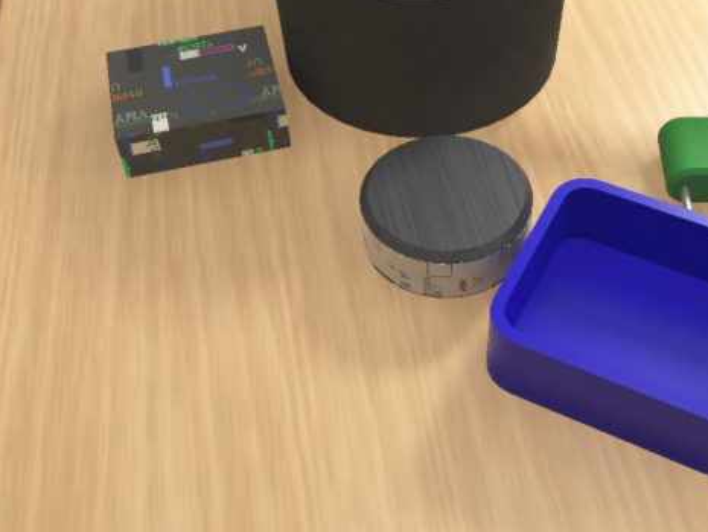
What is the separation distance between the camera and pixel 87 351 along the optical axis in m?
0.482

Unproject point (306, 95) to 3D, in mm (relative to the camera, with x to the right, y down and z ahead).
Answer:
(-27, -99, 582)

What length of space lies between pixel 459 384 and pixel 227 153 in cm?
19.1

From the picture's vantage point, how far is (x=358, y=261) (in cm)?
50.6

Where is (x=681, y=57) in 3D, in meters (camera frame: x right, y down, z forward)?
(0.196, -0.125, 0.590)

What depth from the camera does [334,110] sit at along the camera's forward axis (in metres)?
0.568

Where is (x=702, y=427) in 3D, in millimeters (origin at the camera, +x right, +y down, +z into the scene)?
(140, 65, 398)

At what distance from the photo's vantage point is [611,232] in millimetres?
490

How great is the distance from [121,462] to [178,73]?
22.4 centimetres

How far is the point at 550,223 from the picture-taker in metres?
0.462

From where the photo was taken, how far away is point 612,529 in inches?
16.09

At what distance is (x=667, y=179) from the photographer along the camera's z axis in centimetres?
50.8

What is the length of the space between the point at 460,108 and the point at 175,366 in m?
0.206

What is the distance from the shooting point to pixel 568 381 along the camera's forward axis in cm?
42.2

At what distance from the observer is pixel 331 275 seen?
0.502 metres
